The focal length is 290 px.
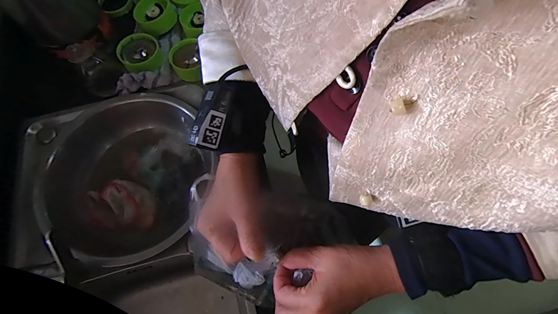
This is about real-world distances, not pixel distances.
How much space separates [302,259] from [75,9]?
30.47 inches

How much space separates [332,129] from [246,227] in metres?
0.141

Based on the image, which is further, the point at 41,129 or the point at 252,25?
the point at 41,129

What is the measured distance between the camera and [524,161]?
0.165 m

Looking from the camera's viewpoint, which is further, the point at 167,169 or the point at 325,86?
the point at 167,169

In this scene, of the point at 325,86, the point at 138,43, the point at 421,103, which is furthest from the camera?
the point at 138,43

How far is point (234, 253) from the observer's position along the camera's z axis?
1.010 ft

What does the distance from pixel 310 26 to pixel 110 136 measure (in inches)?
22.02

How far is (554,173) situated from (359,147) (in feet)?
0.354

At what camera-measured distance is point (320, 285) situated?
0.291 meters

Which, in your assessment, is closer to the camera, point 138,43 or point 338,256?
point 338,256

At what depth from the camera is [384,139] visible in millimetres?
207

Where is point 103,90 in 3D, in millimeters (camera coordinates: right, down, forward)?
(-378, -144, 632)

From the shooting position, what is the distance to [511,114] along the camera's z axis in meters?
0.160

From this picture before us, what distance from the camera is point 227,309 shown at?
63.3 cm

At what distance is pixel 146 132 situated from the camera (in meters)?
0.643

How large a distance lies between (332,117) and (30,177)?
1.928 feet

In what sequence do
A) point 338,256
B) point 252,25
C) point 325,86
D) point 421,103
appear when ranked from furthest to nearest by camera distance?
point 338,256
point 252,25
point 325,86
point 421,103

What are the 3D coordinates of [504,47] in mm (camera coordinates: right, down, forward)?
(115, -56, 149)

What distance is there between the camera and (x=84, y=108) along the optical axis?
23.44 inches

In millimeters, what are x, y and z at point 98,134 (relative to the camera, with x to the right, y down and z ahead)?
(-373, -46, 605)

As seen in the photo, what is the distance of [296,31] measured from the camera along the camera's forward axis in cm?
21.6
